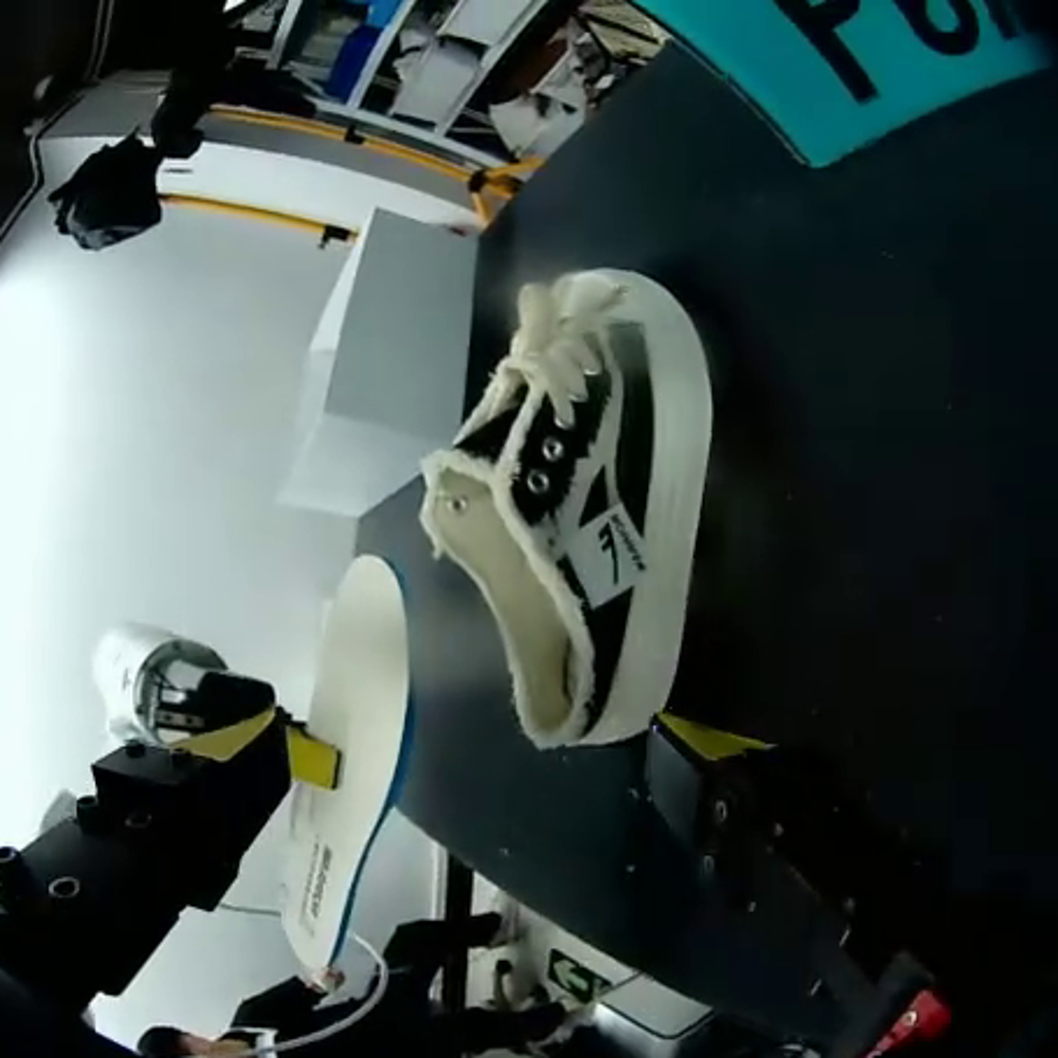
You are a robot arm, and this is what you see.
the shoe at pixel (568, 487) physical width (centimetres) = 13.0
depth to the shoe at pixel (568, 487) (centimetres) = 19.8
